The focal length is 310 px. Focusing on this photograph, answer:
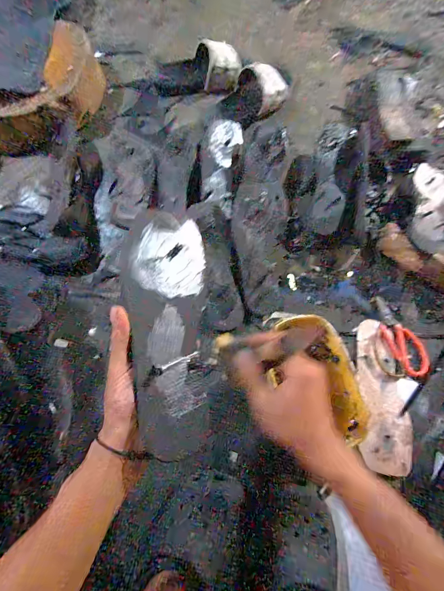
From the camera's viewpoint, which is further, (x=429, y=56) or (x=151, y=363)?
(x=429, y=56)

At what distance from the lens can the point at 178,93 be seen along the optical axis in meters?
0.723

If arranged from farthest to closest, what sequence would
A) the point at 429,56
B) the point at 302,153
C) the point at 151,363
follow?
the point at 429,56 → the point at 302,153 → the point at 151,363

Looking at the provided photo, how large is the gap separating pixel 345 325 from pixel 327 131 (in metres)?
0.410

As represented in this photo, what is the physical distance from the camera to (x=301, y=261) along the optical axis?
619 millimetres

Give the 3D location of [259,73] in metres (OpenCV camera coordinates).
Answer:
(0.082, -0.494, 0.679)

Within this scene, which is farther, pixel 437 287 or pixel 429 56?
pixel 429 56

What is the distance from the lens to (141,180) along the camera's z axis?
0.635 metres

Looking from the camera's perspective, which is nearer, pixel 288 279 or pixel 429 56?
pixel 288 279

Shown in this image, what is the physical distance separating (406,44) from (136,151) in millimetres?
753

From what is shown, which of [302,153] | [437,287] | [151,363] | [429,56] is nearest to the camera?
[151,363]

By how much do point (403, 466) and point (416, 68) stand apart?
0.923 metres

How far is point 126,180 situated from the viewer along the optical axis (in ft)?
2.056

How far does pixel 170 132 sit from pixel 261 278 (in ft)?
1.379

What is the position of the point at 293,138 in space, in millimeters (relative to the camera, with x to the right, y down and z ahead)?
(155, -342, 665)

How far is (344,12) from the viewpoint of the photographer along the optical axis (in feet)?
2.797

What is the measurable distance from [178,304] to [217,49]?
681 millimetres

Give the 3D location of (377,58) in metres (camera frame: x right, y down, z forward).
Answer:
(0.406, -0.619, 0.796)

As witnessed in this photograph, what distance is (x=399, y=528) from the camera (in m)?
0.259

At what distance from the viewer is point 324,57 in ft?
2.580

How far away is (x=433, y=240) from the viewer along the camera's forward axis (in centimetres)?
58.6

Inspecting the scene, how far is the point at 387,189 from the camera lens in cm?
62.5

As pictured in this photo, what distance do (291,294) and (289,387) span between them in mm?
294
